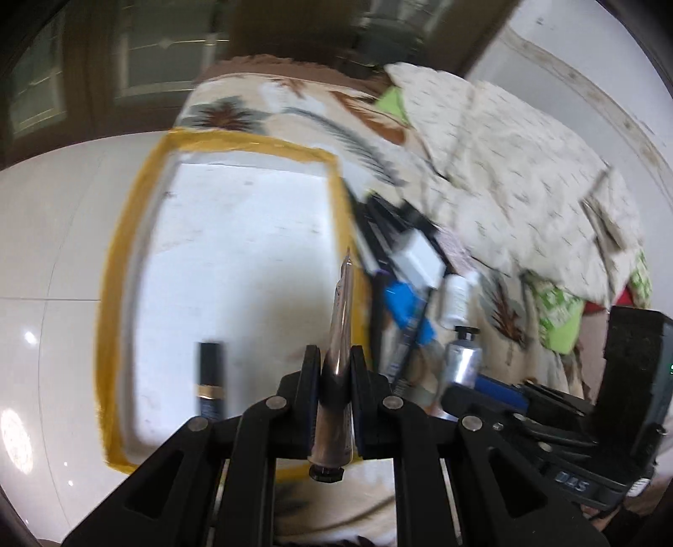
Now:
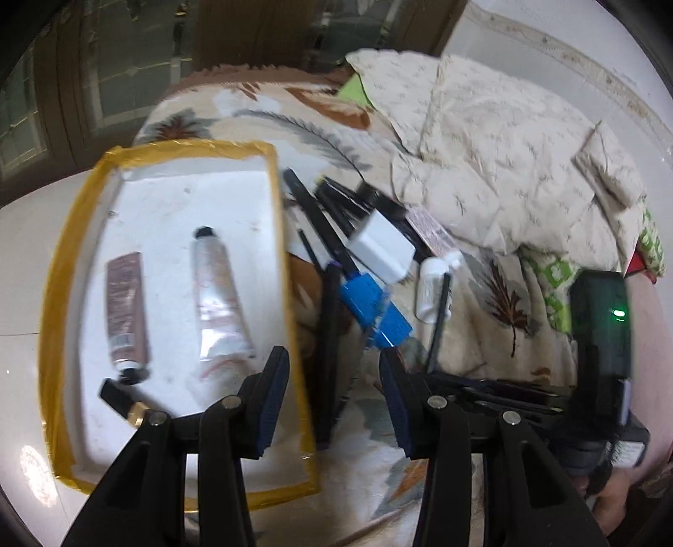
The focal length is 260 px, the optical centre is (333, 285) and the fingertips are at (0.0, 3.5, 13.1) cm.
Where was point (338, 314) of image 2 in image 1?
[381, 314]
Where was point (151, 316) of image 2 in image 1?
[215, 302]
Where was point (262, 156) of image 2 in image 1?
[325, 164]
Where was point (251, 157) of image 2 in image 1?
[313, 163]
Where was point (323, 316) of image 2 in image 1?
[373, 317]
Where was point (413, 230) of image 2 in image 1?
[439, 247]
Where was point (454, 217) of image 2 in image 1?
[474, 240]
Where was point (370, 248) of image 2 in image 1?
[412, 264]
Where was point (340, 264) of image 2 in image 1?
[386, 273]
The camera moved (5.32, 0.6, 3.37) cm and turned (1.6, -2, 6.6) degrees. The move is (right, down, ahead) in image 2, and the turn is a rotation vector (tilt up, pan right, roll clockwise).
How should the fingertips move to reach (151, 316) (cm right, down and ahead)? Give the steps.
In image 1: (215, 302)
Lens distortion: too large to triangulate
Depth ~ 15.8 cm
Right of the camera ~ -13.6 cm
Down from the camera ~ 2.3 cm
Offset = (right, down, depth) - fingertips = (-13.6, 2.3, 15.8) - (0.0, 3.5, 13.1) = (-13.6, -1.2, 2.7) cm
Would closing now pinch that exact spot? no
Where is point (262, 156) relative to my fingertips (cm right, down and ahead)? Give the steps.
In image 1: (325, 164)
Lens distortion: too large to triangulate
Depth ~ 22.9 cm
Right of the camera ~ -7.1 cm
Down from the camera ~ -12.9 cm
Offset = (right, down, depth) - fingertips = (-7.1, -12.9, 22.9) - (0.0, 3.5, 13.1) = (-7.1, -16.4, 9.8) cm
Would closing now pinch that exact spot? no
